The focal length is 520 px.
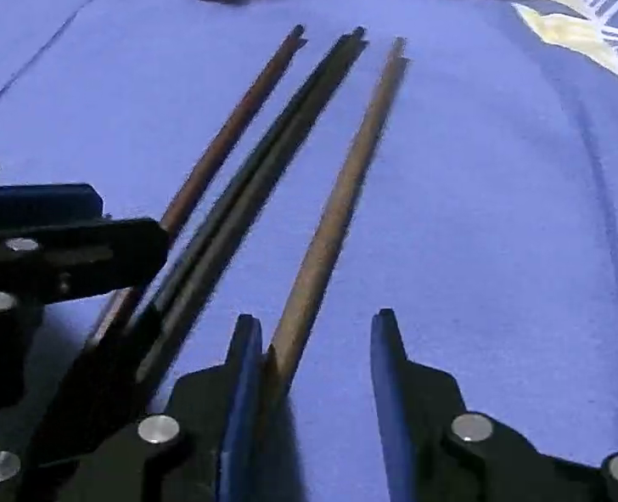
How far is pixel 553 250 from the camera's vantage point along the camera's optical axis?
14.5 centimetres

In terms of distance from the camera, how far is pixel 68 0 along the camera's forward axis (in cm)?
28.4

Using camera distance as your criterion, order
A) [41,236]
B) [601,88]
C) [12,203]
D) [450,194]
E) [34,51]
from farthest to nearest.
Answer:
[34,51], [601,88], [450,194], [12,203], [41,236]

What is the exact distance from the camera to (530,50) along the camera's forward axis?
0.672 feet

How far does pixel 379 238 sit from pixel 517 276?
0.042 m

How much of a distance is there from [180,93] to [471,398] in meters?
0.161

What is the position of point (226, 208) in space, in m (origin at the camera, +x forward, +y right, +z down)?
(0.164, -0.026, -0.013)

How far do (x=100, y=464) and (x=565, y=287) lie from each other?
0.126 meters

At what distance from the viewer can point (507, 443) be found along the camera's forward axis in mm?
78

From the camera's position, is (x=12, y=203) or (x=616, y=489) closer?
(x=616, y=489)

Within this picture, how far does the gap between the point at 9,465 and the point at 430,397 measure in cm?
7.4

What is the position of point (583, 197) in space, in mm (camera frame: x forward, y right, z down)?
(154, 90, -16)

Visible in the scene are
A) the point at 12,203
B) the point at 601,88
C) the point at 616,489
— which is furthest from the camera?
the point at 601,88

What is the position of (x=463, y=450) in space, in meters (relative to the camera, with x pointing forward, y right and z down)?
(0.077, 0.025, 0.032)

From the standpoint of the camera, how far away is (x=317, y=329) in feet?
0.455

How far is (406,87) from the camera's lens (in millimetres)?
195

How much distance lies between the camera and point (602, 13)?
226 mm

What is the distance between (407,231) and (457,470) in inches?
3.47

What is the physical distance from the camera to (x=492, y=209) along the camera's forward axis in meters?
0.156

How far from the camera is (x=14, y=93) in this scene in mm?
222

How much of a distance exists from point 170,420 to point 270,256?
0.253 feet

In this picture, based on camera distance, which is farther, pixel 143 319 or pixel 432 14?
pixel 432 14

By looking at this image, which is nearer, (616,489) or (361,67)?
(616,489)
